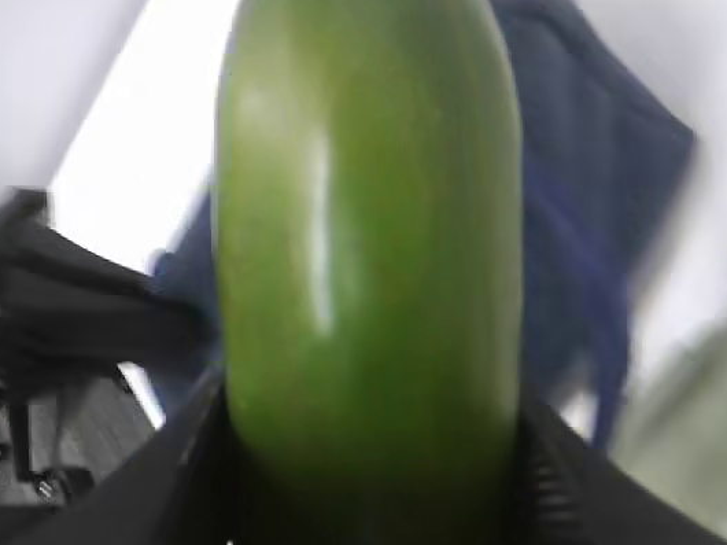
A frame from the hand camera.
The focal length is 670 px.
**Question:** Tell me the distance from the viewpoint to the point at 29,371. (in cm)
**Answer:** About 29.3 centimeters.

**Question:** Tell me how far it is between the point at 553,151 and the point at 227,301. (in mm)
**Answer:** About 275 millimeters.

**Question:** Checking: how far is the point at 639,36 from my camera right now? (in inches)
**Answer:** About 13.8 inches.

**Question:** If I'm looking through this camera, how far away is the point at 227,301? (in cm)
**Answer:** About 9.3 centimeters.

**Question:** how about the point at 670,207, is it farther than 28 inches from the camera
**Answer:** Nope.

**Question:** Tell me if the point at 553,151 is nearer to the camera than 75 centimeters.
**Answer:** Yep.

